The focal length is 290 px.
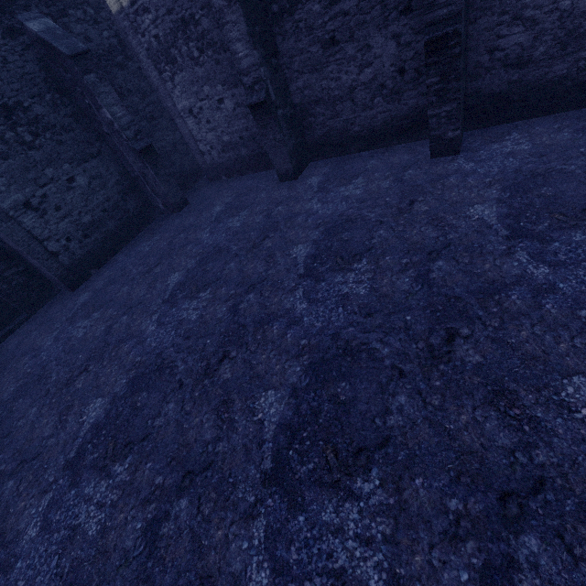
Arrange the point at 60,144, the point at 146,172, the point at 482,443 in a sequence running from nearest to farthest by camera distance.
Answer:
the point at 482,443 < the point at 60,144 < the point at 146,172

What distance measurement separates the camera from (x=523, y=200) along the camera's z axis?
191 inches

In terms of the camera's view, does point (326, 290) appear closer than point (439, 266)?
No

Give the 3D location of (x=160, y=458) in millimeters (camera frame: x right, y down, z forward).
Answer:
(-1760, 2198, 3896)

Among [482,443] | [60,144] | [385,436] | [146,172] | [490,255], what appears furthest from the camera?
[146,172]

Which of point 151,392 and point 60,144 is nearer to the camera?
point 151,392

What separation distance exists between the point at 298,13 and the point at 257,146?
367 cm

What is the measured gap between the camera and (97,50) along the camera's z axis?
9.11m

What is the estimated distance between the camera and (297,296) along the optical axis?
204 inches

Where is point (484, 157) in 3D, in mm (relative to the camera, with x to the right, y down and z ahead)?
(4007, -2821, 6121)

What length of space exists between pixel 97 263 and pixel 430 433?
1038 cm

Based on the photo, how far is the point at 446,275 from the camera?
4.33 meters

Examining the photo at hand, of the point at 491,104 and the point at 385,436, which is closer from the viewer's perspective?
the point at 385,436

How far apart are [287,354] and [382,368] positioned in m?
1.39

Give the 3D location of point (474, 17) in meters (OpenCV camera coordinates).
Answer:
(3.59, -5.44, 5.79)

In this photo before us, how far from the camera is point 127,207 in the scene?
33.4 ft

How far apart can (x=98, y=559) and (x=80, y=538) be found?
1.48ft

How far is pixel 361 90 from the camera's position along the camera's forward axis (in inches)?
294

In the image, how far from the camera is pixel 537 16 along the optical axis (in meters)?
5.45

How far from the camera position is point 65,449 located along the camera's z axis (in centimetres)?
461

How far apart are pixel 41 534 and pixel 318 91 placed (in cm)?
1024

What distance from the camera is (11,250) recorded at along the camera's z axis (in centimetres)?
831

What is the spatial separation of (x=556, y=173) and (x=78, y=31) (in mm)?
12776
